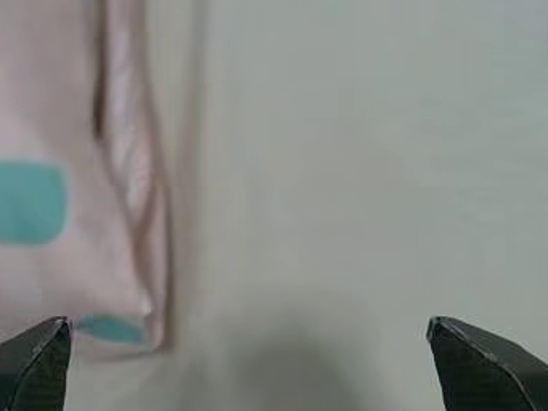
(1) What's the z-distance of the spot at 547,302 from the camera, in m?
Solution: 0.331 m
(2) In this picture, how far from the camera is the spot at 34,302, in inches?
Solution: 11.1 in
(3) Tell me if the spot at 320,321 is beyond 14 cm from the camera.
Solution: yes
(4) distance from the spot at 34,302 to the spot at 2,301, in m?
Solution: 0.014 m
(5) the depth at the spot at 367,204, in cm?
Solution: 36.4 cm
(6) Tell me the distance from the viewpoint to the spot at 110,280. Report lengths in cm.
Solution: 29.5 cm
